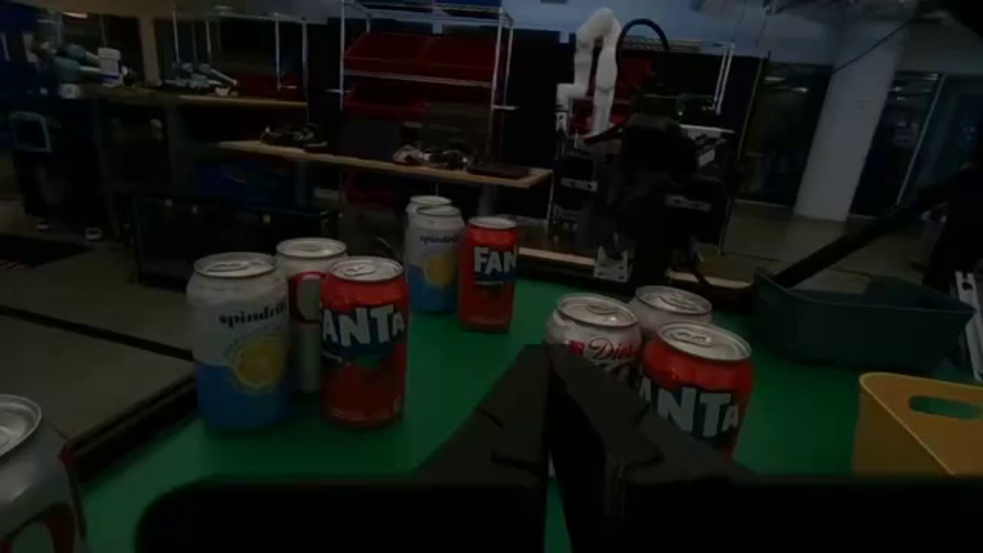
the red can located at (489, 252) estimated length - 5.0 inches
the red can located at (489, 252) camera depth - 21.5 inches
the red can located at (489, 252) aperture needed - 2.5 inches
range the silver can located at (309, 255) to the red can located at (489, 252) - 8.3 inches
